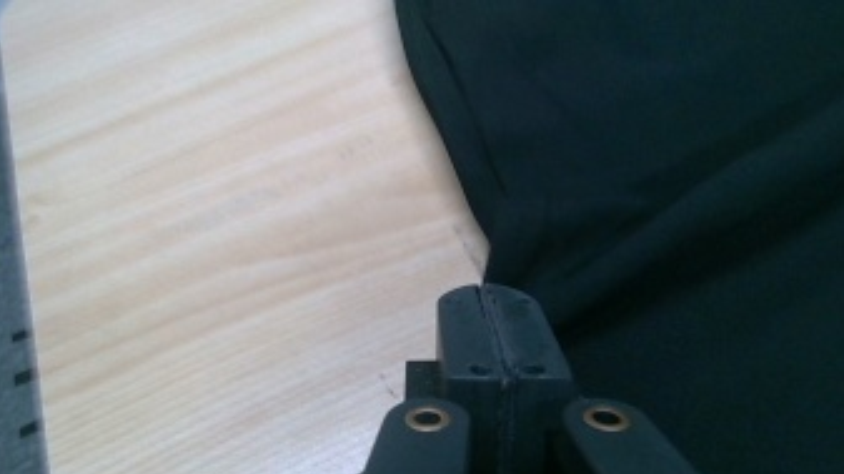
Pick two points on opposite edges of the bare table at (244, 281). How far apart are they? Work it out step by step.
Real size: about 16.4 cm
Endpoints: (32, 306), (482, 255)
Size in the image = sqrt((482 - 32)^2 + (306 - 255)^2) = 453 px
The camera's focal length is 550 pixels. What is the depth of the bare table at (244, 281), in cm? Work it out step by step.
Depth = focal length * real size / size in the image = 550 * 16.4 / 453 = 19.9 cm
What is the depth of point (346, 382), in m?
0.169
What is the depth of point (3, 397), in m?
0.927
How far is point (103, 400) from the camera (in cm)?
17.6
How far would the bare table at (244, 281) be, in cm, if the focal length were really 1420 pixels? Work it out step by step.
Depth = focal length * real size / size in the image = 1420 * 16.4 / 453 = 51.4 cm
